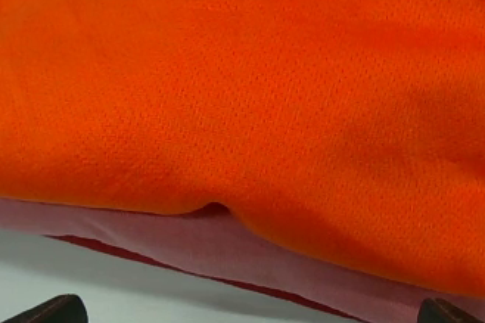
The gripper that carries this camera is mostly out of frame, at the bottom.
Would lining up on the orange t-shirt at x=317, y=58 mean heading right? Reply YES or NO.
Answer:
YES
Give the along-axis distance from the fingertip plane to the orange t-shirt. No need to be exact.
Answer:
5 cm
